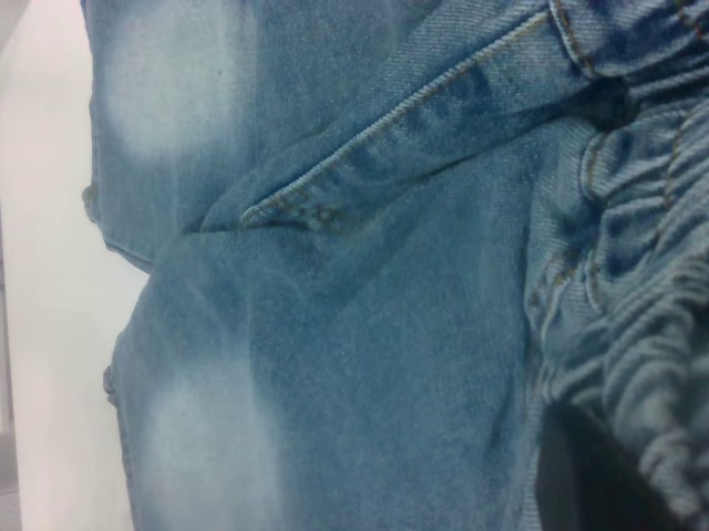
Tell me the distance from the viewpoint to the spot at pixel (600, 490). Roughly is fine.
Close to 9 centimeters.

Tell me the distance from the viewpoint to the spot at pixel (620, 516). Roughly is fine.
Close to 9 centimeters.

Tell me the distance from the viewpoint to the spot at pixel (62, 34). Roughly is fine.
Close to 62 centimeters.

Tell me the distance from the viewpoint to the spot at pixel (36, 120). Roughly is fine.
Close to 72 centimeters.

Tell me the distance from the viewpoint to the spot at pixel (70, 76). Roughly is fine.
Close to 61 centimeters.

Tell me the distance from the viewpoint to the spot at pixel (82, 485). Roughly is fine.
Close to 67 centimeters.

